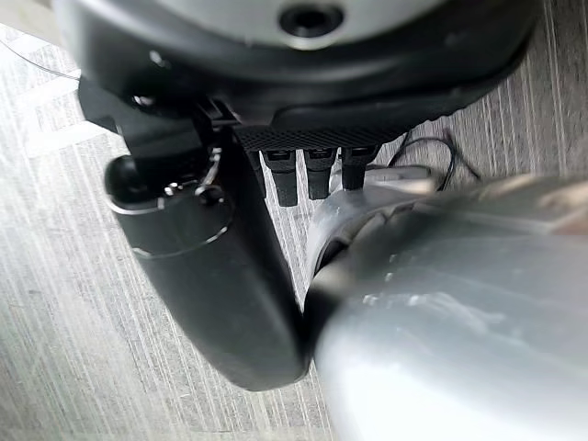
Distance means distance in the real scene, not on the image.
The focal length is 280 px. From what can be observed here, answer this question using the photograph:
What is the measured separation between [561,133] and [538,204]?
2.100 ft

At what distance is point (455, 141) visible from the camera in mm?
560

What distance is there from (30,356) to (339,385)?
1.328 metres

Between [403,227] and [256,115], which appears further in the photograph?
[403,227]

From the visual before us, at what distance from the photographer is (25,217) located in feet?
2.630

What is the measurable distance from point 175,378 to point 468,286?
917mm

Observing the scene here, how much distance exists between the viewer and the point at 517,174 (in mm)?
547

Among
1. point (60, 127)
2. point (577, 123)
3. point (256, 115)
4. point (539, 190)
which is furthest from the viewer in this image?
point (60, 127)

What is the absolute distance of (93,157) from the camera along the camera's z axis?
69.1cm

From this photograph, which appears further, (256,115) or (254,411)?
(254,411)

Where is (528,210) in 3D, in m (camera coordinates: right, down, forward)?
(0.068, -0.005, 0.080)

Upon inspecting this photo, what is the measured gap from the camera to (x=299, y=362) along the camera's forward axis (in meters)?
0.090

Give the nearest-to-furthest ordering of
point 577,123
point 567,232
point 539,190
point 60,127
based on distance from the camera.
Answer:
point 567,232 < point 539,190 < point 577,123 < point 60,127

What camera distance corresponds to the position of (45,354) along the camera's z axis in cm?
92.4

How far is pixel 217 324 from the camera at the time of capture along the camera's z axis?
0.239 ft

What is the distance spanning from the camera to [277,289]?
7.6 cm

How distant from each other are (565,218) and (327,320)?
0.073m

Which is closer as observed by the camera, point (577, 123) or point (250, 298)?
point (250, 298)

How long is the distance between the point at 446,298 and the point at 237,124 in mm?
63

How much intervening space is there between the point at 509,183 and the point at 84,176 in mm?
870

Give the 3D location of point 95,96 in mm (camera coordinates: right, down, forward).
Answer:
(-36, -24, 51)

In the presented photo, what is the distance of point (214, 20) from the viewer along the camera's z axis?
0.041 meters

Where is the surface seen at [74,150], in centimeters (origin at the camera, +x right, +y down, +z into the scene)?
(-54.9, -20.0, 69.8)
